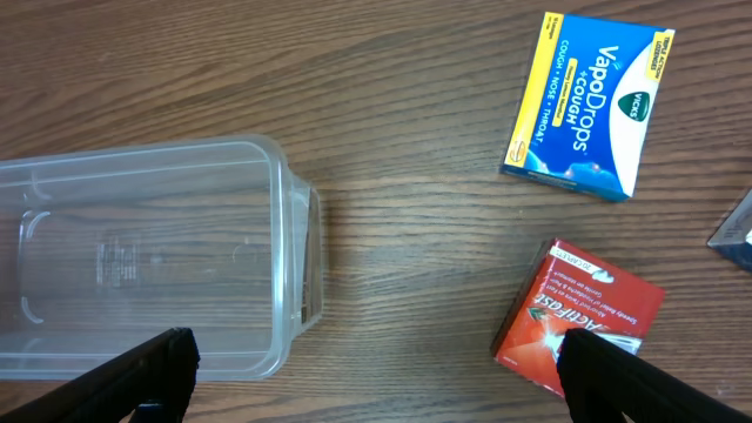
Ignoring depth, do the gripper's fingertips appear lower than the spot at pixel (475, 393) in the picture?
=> No
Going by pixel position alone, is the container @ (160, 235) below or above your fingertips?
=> Above
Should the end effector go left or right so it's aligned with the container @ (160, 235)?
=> Left
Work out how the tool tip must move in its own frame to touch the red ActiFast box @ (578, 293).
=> Right by 13 cm; down by 7 cm; forward by 12 cm
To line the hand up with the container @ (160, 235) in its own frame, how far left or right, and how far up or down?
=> Left by 19 cm; down by 9 cm
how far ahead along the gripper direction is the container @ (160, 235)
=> Around 22 cm
